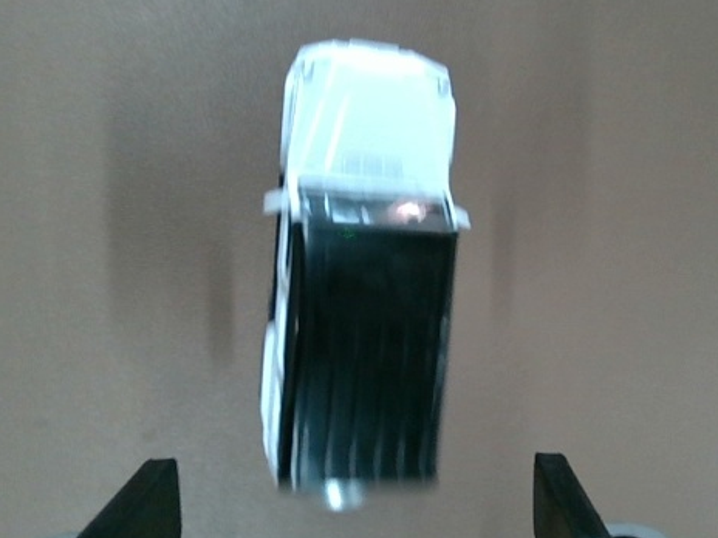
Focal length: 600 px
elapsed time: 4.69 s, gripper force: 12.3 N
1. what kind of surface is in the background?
plain brownish surface
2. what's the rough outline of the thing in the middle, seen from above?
long rounded rectangle
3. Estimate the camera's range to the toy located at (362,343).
Approx. 13.7 cm.
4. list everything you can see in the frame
white and black toy car, two dark gripper fingertips
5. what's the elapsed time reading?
The elapsed time is 4.69 s.
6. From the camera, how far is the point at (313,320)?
Approx. 13.4 cm.
